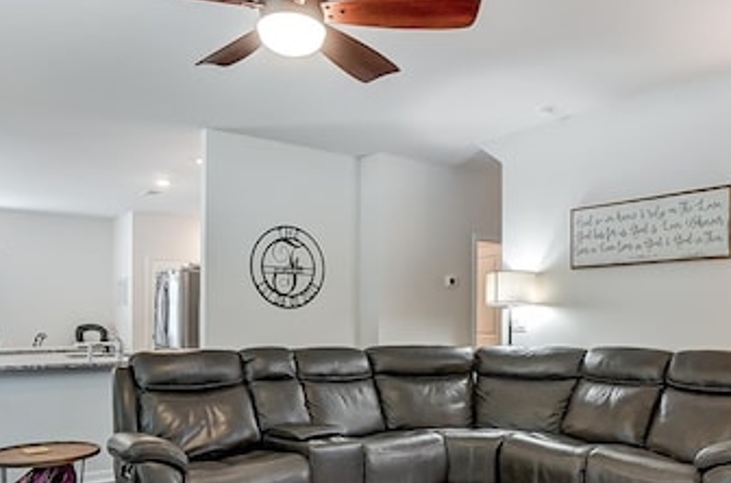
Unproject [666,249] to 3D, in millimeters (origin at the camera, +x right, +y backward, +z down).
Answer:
(2021, -4039, 54)

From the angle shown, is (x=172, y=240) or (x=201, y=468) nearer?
(x=201, y=468)

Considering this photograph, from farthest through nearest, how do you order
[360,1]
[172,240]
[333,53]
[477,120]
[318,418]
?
[172,240]
[477,120]
[318,418]
[333,53]
[360,1]

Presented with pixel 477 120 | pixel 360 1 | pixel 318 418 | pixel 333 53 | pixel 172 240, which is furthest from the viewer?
pixel 172 240

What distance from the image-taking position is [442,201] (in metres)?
6.32

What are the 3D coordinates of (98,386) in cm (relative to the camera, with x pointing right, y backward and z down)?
(-202, -496, 113)

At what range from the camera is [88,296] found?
9864 millimetres

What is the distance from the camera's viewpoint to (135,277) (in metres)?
9.18

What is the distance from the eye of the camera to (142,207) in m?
9.08

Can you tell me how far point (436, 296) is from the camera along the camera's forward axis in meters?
6.13

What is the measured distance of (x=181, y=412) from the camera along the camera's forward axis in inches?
141

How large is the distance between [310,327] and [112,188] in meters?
3.47

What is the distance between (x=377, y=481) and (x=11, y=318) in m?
7.68

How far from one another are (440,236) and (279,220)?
1621 millimetres

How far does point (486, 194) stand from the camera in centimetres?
669

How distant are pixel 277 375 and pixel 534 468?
1717 millimetres

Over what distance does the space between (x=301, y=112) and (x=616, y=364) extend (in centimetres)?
283

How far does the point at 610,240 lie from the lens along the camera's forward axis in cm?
440

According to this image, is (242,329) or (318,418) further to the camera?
(242,329)

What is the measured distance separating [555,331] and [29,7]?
3.85 meters

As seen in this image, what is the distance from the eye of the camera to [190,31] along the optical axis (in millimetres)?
3493

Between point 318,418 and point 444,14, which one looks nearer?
point 444,14

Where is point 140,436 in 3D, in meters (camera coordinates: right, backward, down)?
(-1.10, -3.15, 0.97)
